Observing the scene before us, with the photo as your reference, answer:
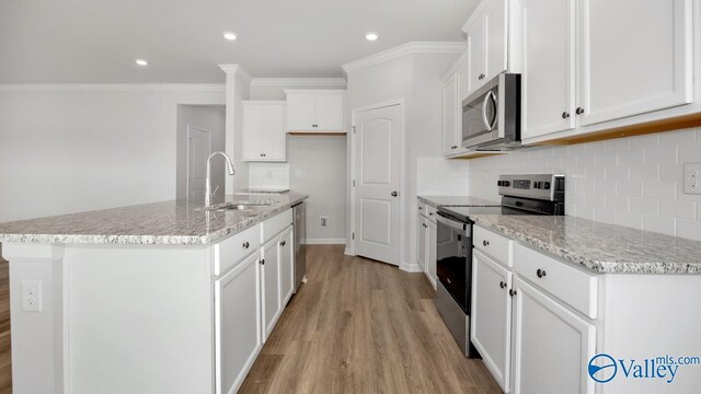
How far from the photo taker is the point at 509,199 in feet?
8.46

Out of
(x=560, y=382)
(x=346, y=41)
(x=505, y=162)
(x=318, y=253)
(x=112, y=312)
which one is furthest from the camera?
(x=318, y=253)

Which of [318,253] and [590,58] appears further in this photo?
[318,253]

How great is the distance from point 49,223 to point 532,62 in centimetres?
238

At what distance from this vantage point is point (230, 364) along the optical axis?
4.84 feet

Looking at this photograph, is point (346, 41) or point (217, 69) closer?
point (346, 41)

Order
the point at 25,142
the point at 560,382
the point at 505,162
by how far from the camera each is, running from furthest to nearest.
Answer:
the point at 25,142 > the point at 505,162 > the point at 560,382

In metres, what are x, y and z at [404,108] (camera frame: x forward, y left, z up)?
(3.95, -0.63, 1.03)

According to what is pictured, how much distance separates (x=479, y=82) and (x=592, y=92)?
121cm

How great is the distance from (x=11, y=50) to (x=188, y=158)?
2.56 meters

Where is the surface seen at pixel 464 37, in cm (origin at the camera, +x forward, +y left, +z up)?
(365, -123, 172)

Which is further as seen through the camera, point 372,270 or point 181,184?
point 181,184

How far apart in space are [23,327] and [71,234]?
41 cm

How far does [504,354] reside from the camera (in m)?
1.50

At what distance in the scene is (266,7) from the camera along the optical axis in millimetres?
3080

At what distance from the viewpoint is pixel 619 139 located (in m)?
1.55

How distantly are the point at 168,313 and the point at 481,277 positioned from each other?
1.49 meters

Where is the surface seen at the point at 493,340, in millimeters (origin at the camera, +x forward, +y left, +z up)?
(1636, -691, -696)

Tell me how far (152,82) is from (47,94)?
1841 mm

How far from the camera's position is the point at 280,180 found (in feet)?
17.6

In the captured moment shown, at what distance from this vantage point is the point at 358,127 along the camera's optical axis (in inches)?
173

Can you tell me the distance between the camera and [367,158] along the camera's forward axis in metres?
4.30

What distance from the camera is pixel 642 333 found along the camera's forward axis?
922 mm
